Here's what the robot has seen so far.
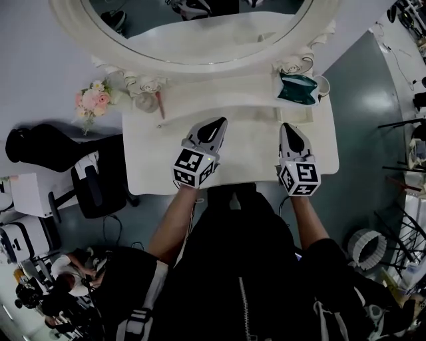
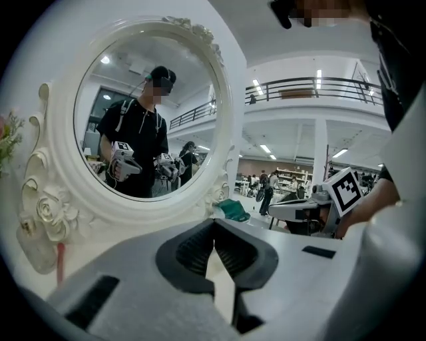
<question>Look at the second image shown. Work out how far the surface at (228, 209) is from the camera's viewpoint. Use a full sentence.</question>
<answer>Looking through the camera, the surface at (228, 209) is about 35.8 cm away.</answer>
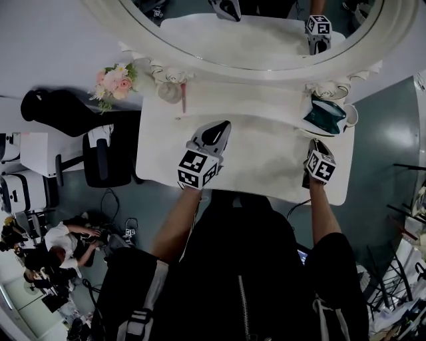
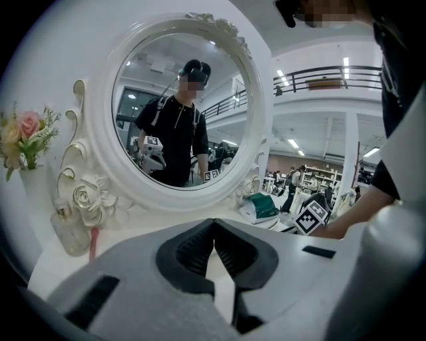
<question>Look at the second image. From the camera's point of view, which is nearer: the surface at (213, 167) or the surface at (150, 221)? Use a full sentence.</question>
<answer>Between the surface at (213, 167) and the surface at (150, 221), the one closer to the camera is the surface at (150, 221).</answer>
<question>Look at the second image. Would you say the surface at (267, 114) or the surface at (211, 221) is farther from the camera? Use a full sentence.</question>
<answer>Given the surface at (267, 114) and the surface at (211, 221), the farther one from the lens is the surface at (267, 114).</answer>
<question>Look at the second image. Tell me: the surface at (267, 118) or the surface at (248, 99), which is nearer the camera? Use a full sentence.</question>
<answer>Comparing the surface at (267, 118) and the surface at (248, 99), the smaller distance from the camera belongs to the surface at (267, 118).</answer>
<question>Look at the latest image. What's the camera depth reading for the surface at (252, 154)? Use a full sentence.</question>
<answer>Looking through the camera, the surface at (252, 154) is about 37.4 cm away.</answer>
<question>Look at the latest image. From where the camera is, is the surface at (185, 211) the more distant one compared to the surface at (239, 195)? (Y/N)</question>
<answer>N</answer>
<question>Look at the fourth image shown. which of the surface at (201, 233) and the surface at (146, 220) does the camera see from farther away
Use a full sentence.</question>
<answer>Ranking the surface at (201, 233) and the surface at (146, 220) by depth, the farther comes out as the surface at (146, 220).</answer>
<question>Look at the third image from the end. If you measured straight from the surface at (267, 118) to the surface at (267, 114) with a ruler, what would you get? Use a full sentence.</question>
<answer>The distance of the surface at (267, 118) from the surface at (267, 114) is about 8.9 cm.</answer>
